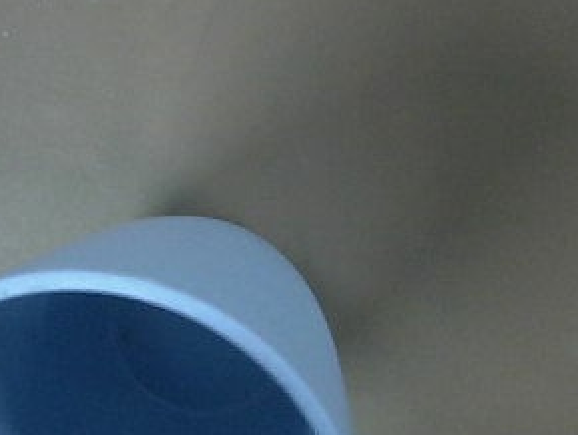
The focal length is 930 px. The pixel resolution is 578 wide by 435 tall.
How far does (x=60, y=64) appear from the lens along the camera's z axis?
224 mm

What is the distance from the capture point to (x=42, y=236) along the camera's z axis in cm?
23.3

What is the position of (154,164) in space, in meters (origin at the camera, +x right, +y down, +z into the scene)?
(-0.033, -0.013, 0.227)

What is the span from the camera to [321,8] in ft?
0.713

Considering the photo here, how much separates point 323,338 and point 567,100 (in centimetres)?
8.0

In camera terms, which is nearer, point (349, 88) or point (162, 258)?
point (162, 258)

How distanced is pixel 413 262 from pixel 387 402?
0.121ft

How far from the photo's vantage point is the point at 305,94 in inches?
8.71

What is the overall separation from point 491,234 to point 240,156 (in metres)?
0.064

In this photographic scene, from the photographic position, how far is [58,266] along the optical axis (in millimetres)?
132

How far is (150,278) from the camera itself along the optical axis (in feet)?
0.424

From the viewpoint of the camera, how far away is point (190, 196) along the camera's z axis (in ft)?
0.747

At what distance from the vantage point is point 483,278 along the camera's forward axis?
0.227 m

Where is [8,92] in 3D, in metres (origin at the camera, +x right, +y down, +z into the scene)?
(-0.068, -0.030, 0.226)

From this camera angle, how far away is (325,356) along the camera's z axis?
180mm

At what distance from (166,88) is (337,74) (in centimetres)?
4.1

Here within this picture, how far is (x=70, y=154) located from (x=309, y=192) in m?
0.060

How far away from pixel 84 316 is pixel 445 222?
92 millimetres

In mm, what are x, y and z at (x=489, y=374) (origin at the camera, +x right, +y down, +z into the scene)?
(50, 39, 231)
